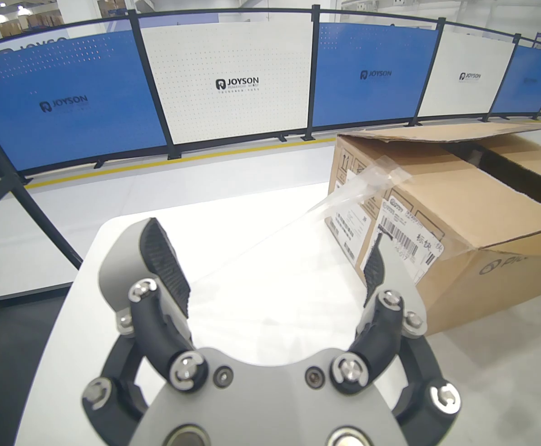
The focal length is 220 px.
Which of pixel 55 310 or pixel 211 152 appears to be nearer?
pixel 55 310

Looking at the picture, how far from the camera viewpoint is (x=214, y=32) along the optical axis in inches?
68.09

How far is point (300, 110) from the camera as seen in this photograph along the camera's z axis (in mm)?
2332

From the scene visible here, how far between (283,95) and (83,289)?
2378 millimetres

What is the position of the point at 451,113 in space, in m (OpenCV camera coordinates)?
(2.444, -1.492, 2.796)

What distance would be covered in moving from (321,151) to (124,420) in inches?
94.97

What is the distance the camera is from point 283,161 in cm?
211.3

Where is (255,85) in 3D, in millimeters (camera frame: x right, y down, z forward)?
(-146, -1332, 2067)

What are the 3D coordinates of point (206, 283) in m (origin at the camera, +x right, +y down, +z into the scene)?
(-0.094, 0.091, 0.320)

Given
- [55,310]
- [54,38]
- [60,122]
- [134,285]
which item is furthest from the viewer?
[60,122]

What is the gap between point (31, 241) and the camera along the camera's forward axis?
1313mm

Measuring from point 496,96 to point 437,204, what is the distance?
4.38 metres

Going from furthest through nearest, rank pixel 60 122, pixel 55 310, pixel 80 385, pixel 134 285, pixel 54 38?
pixel 60 122 → pixel 54 38 → pixel 55 310 → pixel 80 385 → pixel 134 285

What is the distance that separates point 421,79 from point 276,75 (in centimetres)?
176.3

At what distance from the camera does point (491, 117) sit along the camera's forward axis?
295.6 cm

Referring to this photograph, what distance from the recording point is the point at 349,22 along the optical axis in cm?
196.8

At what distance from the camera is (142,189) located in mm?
1793

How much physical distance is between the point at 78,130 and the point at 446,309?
2.67 metres

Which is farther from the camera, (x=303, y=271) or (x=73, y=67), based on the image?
(x=73, y=67)

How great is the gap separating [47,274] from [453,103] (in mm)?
4388

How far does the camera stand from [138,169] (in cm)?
207.8

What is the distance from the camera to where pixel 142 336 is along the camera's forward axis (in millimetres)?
65

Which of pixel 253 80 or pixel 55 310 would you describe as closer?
pixel 55 310
